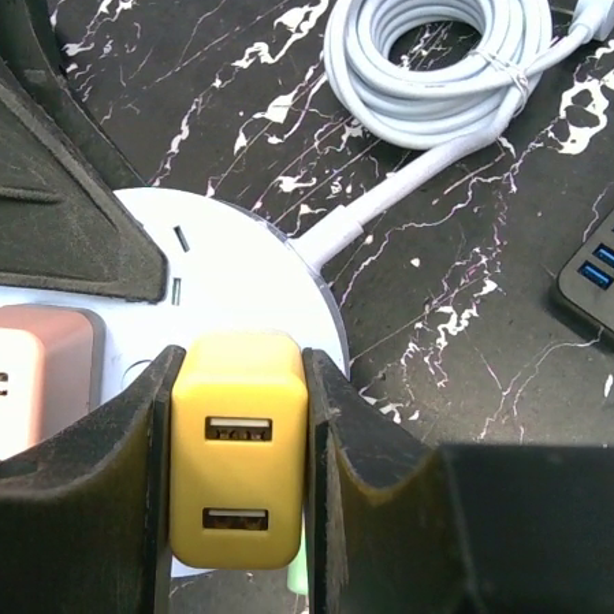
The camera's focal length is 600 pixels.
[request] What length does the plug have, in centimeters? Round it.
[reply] 5
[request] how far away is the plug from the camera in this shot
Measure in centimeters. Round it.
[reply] 11
